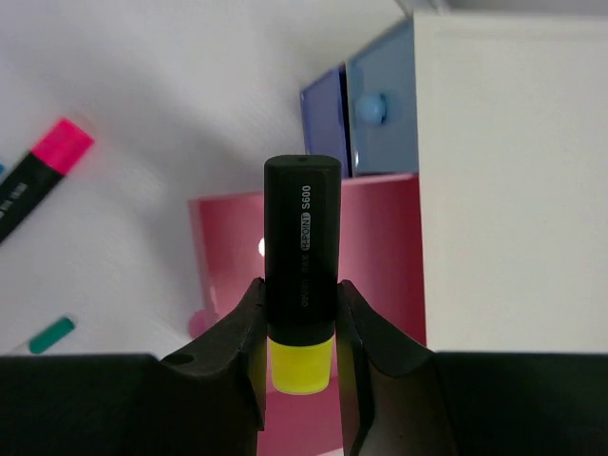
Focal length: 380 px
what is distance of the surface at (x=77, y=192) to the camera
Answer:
Its depth is about 27.7 cm.
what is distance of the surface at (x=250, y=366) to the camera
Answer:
Its depth is about 7.7 cm.
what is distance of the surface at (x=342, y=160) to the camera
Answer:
Its depth is about 26.1 cm.
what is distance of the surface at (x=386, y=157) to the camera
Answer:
Its depth is about 21.5 cm.
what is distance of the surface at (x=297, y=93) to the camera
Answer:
Its depth is about 32.0 cm.
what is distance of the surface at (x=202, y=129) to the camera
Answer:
Its depth is about 30.0 cm.
